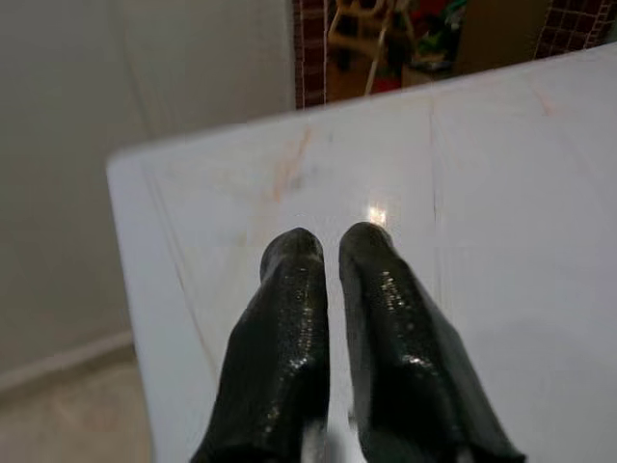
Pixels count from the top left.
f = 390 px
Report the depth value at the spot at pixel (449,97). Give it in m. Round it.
The spot at pixel (449,97) lies at roughly 0.41 m from the camera.

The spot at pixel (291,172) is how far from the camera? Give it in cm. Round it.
The spot at pixel (291,172) sits 30 cm from the camera.

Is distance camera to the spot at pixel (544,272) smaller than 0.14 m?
no

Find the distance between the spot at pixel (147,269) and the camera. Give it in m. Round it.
The z-distance from the camera to the spot at pixel (147,269) is 0.22 m.

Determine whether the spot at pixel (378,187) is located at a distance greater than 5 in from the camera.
yes

